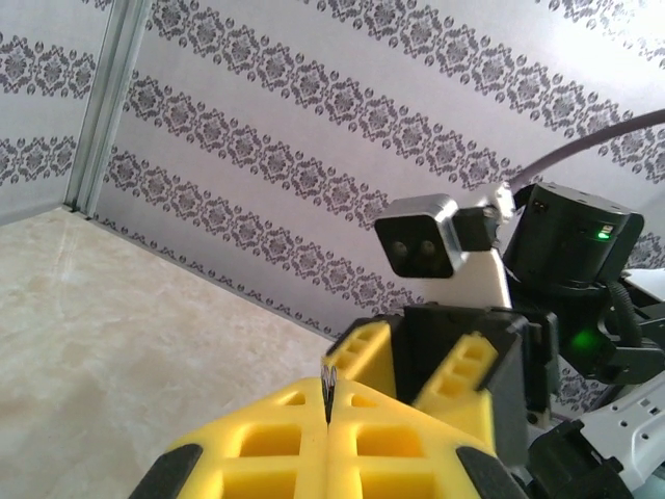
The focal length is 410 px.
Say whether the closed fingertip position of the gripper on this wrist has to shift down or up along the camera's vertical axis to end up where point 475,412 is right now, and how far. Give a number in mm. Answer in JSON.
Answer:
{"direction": "down", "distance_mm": 27}

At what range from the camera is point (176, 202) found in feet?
2.368

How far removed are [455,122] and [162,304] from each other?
505mm

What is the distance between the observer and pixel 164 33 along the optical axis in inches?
25.01

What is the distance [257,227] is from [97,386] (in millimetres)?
379

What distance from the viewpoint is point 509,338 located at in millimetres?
183

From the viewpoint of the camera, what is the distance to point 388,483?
6.0 centimetres

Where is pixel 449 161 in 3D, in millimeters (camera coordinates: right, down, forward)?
(195, -144, 643)

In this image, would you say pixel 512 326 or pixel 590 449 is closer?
pixel 512 326

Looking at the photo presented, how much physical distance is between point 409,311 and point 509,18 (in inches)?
21.08

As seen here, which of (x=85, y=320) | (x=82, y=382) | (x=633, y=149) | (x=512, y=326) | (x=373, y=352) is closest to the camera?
(x=512, y=326)

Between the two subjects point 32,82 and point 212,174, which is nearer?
point 32,82

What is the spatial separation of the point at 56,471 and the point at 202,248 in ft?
1.520

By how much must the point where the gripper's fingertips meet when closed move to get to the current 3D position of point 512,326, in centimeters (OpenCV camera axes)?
(8.7, 0.0, 9.7)

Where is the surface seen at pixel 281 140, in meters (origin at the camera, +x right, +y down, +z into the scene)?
(-0.072, -0.182, 0.665)

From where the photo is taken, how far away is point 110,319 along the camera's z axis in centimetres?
48.6

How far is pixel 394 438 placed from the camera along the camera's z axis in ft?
0.238

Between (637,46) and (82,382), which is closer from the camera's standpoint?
(82,382)

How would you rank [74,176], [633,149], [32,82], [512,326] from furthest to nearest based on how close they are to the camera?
[74,176] → [633,149] → [32,82] → [512,326]

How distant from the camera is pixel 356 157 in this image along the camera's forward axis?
659 millimetres

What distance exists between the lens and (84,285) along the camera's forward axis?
0.518 m

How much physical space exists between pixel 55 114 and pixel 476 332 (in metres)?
0.668

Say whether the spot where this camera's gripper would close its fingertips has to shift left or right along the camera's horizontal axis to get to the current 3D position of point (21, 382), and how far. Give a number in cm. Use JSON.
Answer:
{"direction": "left", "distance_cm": 27.7}

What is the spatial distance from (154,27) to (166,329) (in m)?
0.470

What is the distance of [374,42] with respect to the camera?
1.977 ft

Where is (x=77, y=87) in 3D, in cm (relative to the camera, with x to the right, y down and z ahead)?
(-37.9, -25.2, 61.8)

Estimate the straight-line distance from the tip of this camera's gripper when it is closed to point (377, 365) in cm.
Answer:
13.1
